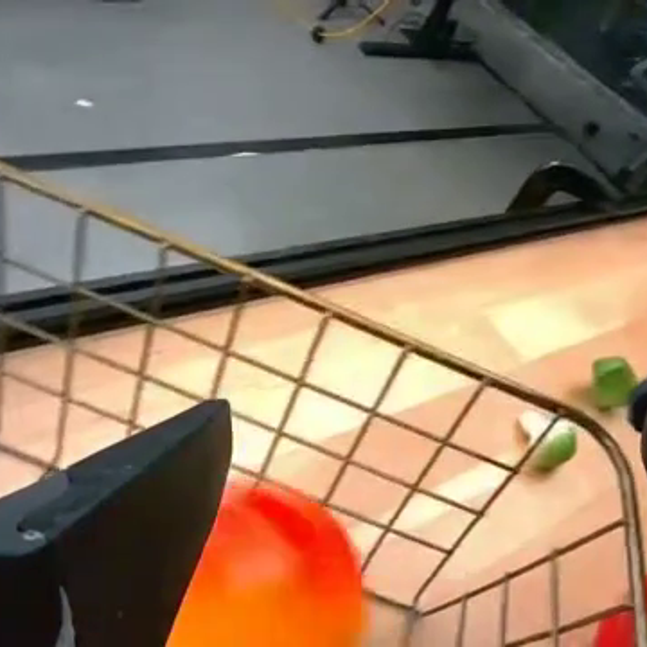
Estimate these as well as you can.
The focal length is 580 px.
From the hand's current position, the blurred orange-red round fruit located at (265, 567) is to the left.
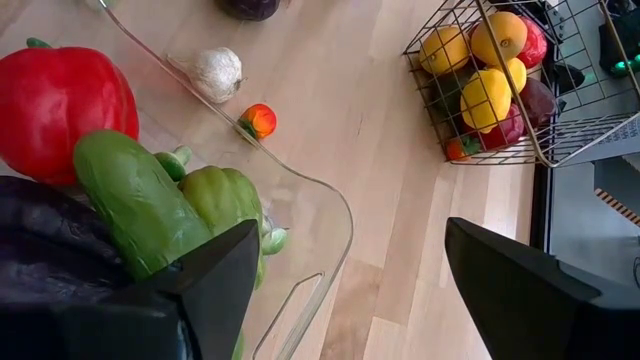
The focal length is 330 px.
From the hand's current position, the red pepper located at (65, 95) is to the left.
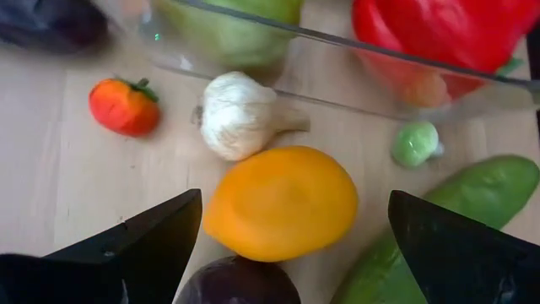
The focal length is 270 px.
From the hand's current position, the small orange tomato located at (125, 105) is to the left.
